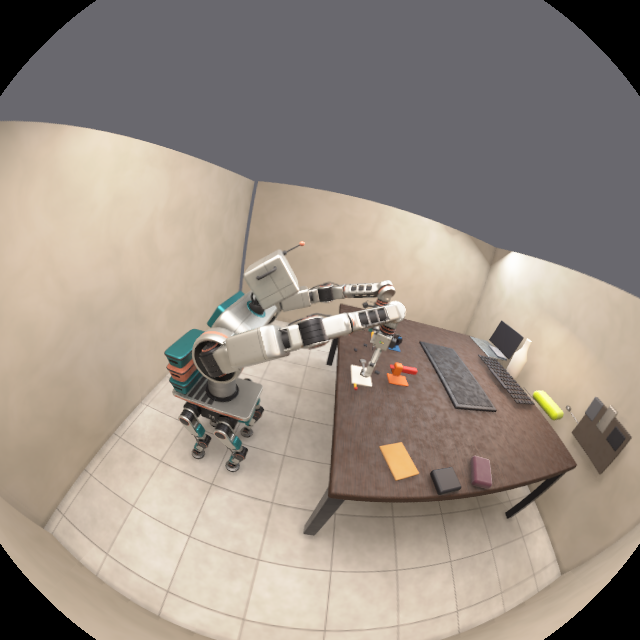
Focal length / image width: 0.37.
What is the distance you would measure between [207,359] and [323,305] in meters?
2.67

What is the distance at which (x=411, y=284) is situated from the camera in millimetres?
3098

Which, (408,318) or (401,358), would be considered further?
(408,318)

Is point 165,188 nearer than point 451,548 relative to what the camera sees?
No

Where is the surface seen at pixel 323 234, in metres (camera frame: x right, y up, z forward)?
(0.046, 1.124, 2.956)

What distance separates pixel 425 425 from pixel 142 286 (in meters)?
2.01

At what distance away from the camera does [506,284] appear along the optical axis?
2.44 m

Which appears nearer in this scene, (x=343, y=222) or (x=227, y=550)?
(x=227, y=550)

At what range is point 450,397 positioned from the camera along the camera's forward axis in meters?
1.25

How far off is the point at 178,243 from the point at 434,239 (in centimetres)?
302.1

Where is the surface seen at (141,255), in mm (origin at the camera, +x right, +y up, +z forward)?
(-1246, 450, 1270)

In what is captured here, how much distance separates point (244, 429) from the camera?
1.54 meters

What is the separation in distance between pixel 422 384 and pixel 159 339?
6.831 ft

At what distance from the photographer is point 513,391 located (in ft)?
4.49

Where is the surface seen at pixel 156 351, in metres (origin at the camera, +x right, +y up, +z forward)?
(-1.410, -0.272, 1.679)

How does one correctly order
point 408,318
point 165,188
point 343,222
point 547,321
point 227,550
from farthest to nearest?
point 408,318 → point 343,222 → point 547,321 → point 165,188 → point 227,550

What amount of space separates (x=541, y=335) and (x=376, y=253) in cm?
230.0

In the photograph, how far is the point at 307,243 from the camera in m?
3.02

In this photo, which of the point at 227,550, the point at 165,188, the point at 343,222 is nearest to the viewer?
the point at 227,550

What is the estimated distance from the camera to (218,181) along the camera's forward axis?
194.4 cm

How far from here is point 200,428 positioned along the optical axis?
111.1cm

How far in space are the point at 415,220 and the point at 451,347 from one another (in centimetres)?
174.8

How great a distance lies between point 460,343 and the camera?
7.109ft
